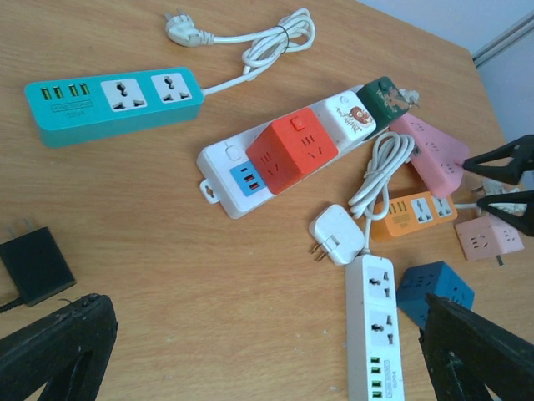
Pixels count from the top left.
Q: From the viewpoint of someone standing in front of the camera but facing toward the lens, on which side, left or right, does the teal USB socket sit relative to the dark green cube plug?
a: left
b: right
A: b
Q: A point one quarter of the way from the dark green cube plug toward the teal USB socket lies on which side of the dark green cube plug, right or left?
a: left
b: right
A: a
